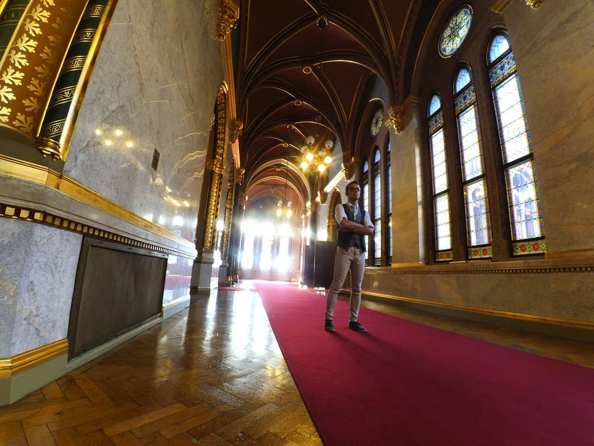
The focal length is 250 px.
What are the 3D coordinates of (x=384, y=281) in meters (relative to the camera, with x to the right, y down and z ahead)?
(2.48, 1.64, 7.19)

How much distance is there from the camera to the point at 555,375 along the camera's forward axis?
5.54 ft

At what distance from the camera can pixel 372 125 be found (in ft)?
33.3

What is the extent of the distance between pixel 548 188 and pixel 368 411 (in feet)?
13.5

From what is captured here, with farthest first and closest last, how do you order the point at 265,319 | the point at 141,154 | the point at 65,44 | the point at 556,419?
the point at 265,319
the point at 141,154
the point at 65,44
the point at 556,419

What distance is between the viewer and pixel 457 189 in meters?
5.58

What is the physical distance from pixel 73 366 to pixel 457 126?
23.9 ft

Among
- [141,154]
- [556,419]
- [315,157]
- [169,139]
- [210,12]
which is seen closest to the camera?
[556,419]

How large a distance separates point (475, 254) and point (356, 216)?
3.70 metres

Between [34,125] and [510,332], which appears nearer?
[34,125]

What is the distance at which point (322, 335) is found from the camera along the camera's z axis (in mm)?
2520

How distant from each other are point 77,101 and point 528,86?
5.43 meters

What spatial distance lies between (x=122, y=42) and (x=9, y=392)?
1962 mm

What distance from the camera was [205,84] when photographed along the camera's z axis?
13.3 feet

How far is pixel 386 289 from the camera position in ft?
23.1

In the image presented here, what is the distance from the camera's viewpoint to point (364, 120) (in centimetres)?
1040

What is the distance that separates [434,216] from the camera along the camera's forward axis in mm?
6258

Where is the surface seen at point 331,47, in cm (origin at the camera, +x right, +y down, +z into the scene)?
(125, -635, 923)

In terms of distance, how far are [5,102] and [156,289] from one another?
2.04m

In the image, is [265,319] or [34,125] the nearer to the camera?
[34,125]

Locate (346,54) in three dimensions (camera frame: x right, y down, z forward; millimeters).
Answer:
(1753, -6005, 9062)

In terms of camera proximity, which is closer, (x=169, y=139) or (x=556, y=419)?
(x=556, y=419)

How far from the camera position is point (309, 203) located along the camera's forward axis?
1728 centimetres
